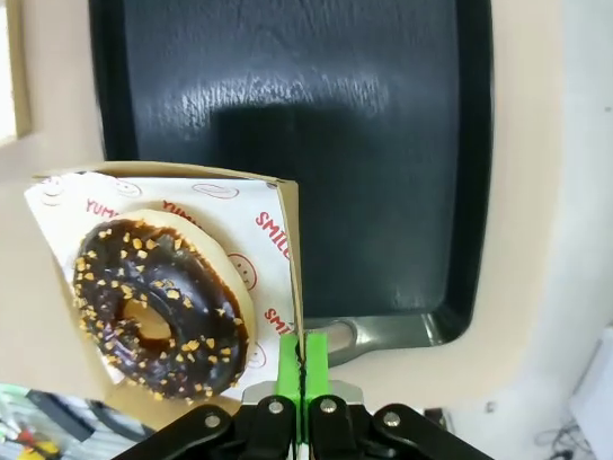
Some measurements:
Point column 184, row 448 further away than point column 384, row 318? Yes or no?
No
Now determine: point column 332, row 374 or point column 219, row 61, which is farther from the camera? Use a full sentence.
When point column 332, row 374 and point column 219, row 61 are compared by camera distance, the farther is point column 332, row 374.
How far is point column 428, row 16 from me, looking through this camera? Use a full sentence.
From the look of it, point column 428, row 16 is 26.2 centimeters from the camera.
Which sits closer to the camera, point column 90, row 436 or point column 51, row 44, in this frame? Use a full sentence.
Of point column 90, row 436 and point column 51, row 44, the lower depth value goes to point column 51, row 44.
